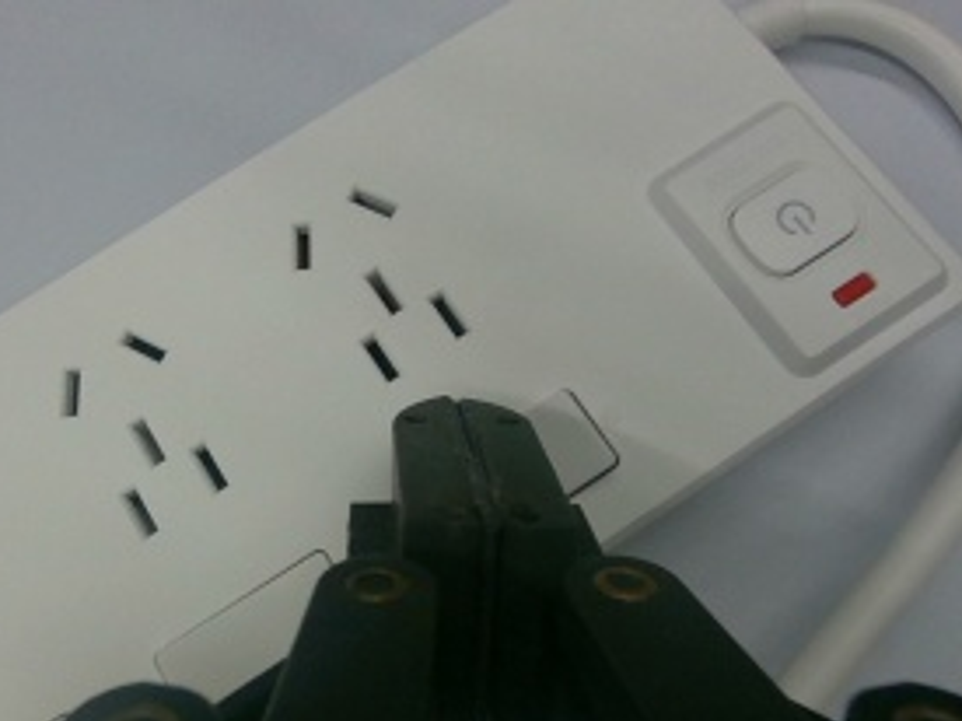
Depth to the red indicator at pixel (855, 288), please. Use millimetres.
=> 113 mm
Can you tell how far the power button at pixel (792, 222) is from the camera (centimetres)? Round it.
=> 12 cm
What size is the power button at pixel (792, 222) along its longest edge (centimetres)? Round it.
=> 2 cm
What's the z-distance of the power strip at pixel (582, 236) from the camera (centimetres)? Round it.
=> 12 cm
